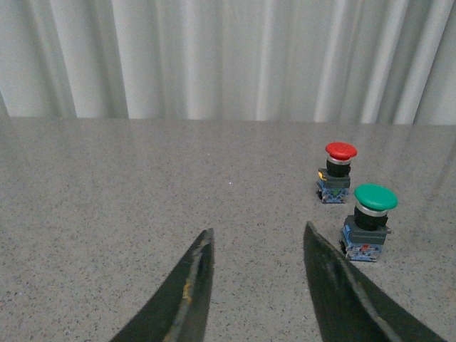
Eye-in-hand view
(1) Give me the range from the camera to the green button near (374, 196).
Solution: 26.4cm
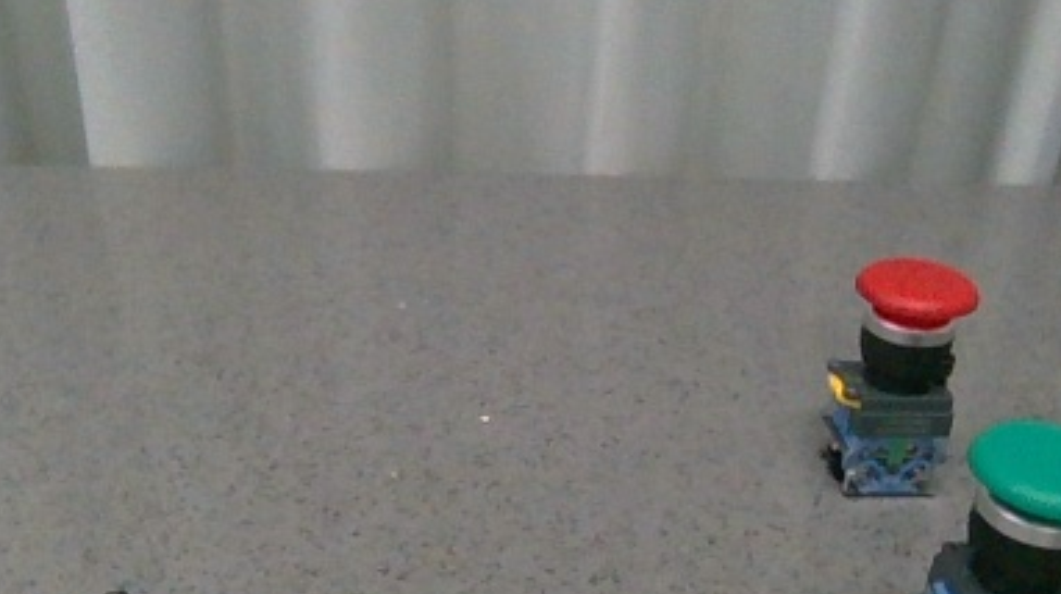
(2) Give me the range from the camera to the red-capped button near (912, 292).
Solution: 35.0cm
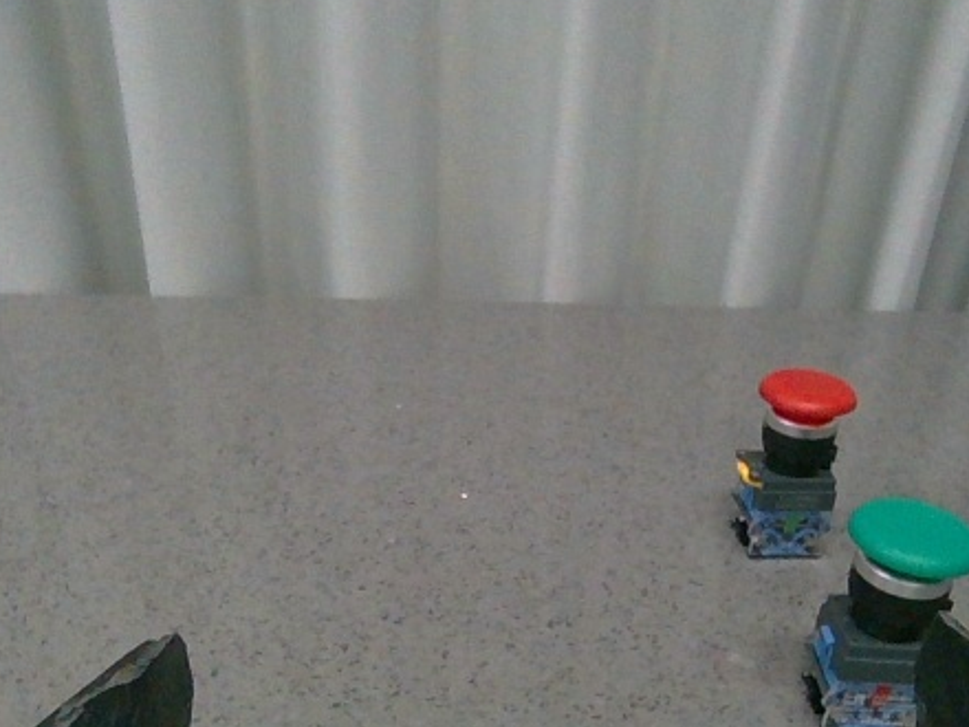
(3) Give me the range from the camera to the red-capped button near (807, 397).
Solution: 34.9cm
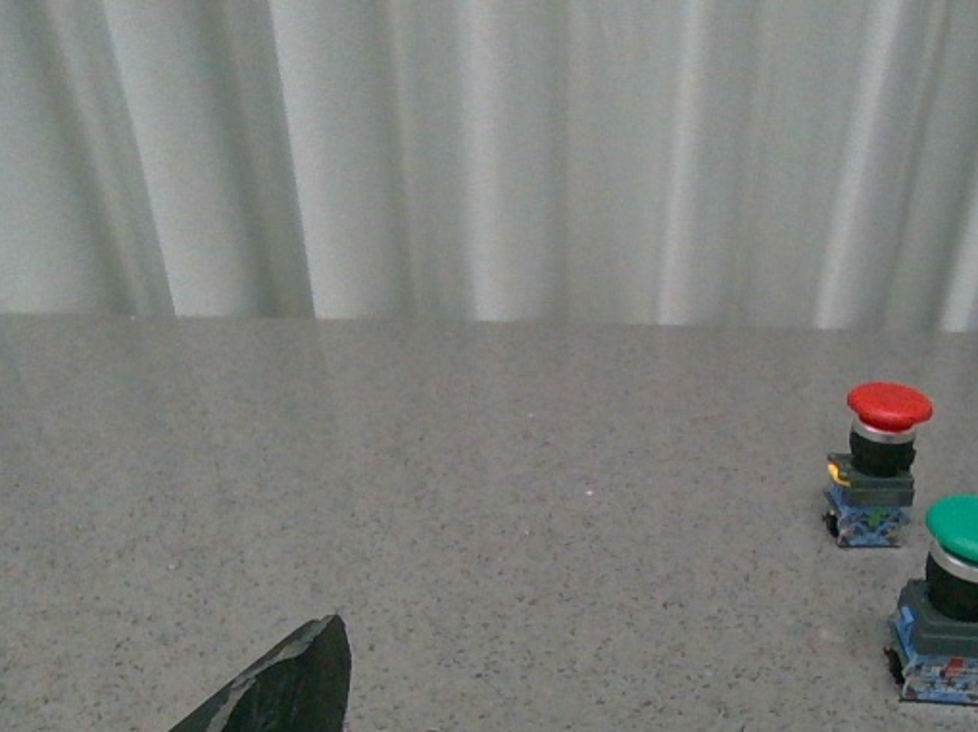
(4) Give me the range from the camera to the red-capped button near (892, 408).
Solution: 34.8cm
